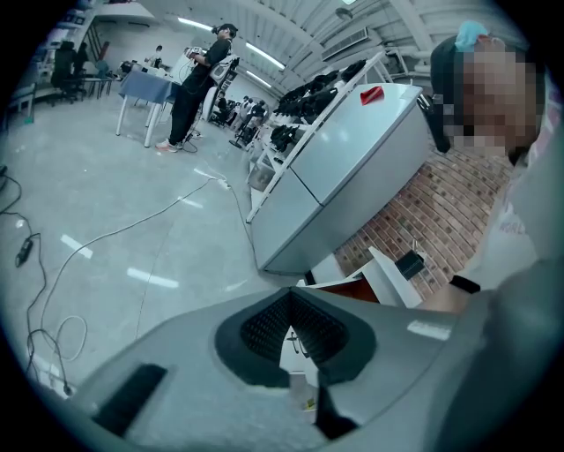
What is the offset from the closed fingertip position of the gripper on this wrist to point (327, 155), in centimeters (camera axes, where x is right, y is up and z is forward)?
(23.7, 45.0, 59.9)

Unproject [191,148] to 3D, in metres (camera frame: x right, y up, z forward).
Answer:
(-1.458, 1.172, 1.663)

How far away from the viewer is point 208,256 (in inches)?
31.91

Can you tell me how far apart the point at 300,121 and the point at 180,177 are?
1.37 meters

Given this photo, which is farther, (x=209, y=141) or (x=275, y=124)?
(x=209, y=141)

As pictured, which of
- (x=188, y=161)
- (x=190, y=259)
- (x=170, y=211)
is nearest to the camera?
(x=190, y=259)

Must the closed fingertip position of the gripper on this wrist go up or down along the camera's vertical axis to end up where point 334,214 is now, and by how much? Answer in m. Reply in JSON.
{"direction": "up", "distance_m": 0.111}

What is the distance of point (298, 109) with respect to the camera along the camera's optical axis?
1224 mm

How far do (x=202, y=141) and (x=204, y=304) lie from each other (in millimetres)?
2779

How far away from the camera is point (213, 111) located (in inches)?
141.84

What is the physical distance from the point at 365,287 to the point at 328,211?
424 millimetres

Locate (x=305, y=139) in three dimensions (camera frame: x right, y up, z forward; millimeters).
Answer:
(154, 646, 920)

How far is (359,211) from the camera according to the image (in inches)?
31.85

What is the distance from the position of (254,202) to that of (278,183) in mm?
417

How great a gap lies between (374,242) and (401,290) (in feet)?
2.33

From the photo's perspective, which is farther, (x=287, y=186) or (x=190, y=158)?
(x=190, y=158)

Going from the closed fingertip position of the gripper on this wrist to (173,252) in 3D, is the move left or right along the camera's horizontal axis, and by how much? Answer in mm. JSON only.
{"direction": "left", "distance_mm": 691}

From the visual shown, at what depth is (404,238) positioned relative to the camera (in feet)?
2.44

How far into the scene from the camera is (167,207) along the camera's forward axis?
824mm

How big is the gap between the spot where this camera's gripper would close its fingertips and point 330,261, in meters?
1.12

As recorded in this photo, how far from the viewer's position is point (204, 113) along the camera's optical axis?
1162 millimetres

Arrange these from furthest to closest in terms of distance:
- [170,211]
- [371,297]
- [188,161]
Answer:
[188,161]
[170,211]
[371,297]

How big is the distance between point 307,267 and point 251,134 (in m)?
4.53

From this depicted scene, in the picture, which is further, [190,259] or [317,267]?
[317,267]

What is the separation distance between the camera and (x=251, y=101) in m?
3.90

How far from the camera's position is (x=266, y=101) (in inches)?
153.67

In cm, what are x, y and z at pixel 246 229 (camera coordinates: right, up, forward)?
(-37.2, -5.0, 124.0)
